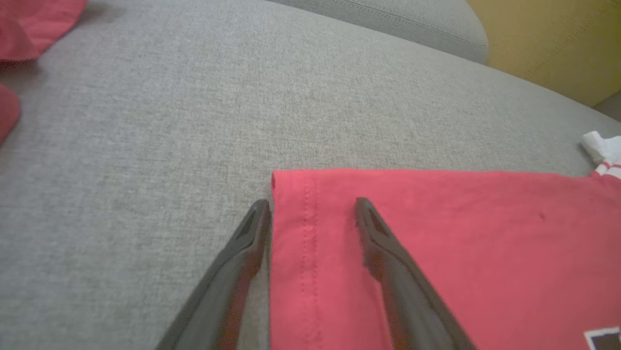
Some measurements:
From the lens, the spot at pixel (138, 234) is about 8.5 cm away.
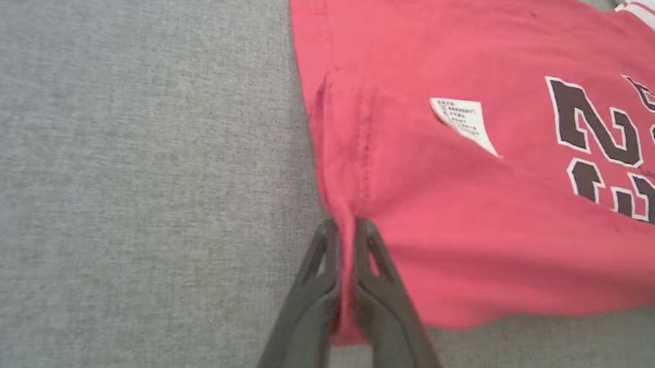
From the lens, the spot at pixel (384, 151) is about 12.8 cm away.
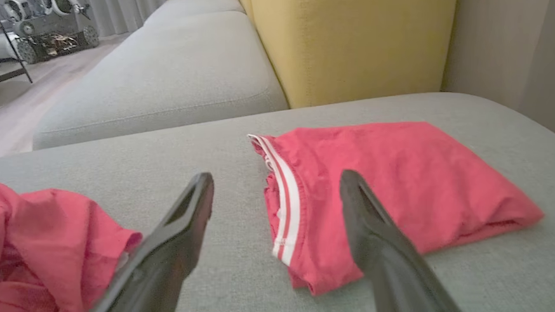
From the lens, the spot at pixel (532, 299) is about 20.9 cm away.
